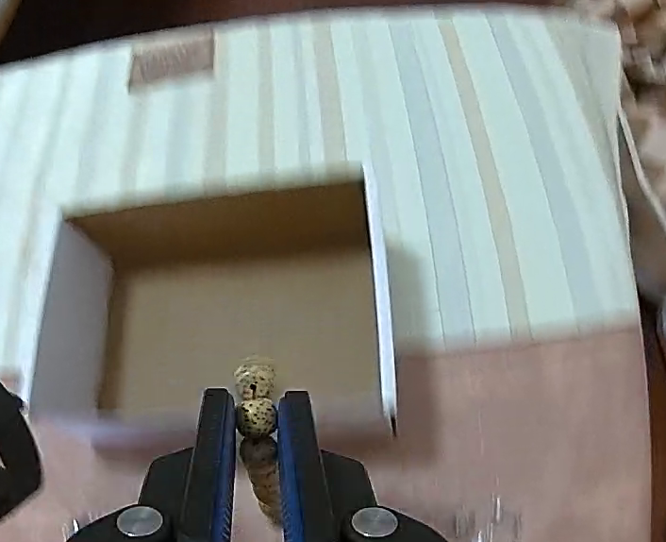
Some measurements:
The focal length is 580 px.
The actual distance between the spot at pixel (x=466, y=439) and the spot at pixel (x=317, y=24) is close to 32.6 centimetres.
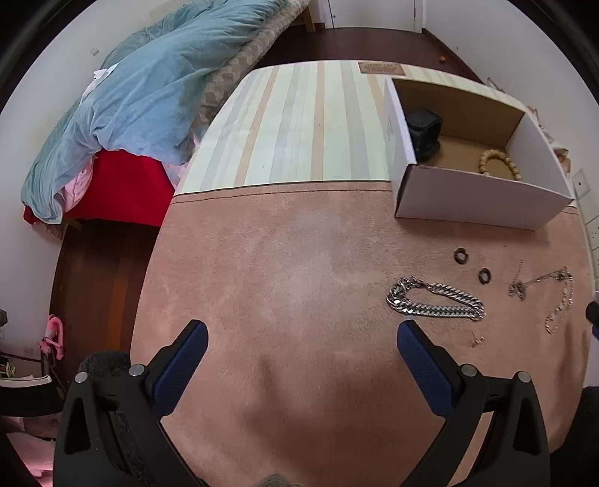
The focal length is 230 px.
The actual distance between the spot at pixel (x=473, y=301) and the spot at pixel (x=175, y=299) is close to 27.1 centimetres.
